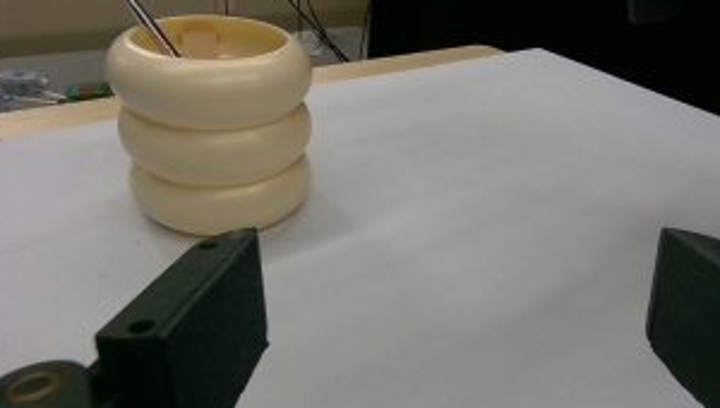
Guess how far the holder at pixel x=210, y=128 is from the lens.
26.5 centimeters
Which has the larger distance to the camera, the point at x=296, y=109 or the point at x=66, y=344?
the point at x=296, y=109
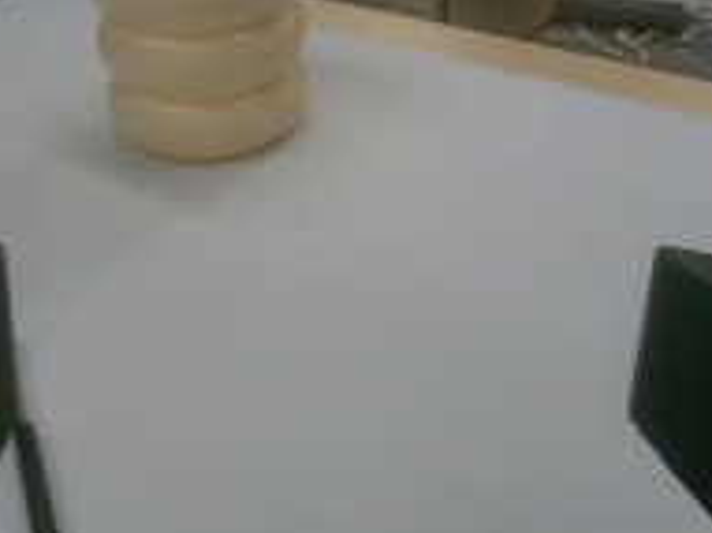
Guess how far the holder at pixel x=199, y=31 is from the lens.
35.1 centimeters
Which has the larger distance to the camera, the point at x=657, y=486 or the point at x=240, y=91?
the point at x=240, y=91
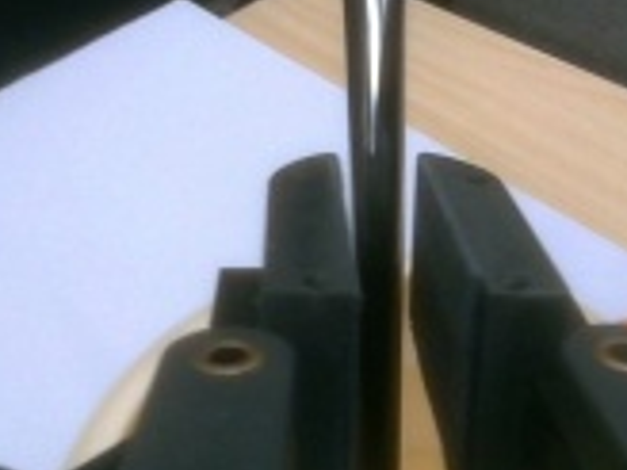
Guess how far the stick at pixel x=372, y=70 is from the lens.
8.8 centimeters
Which has the larger distance to the camera, the point at x=307, y=349 or the point at x=571, y=116?
the point at x=571, y=116
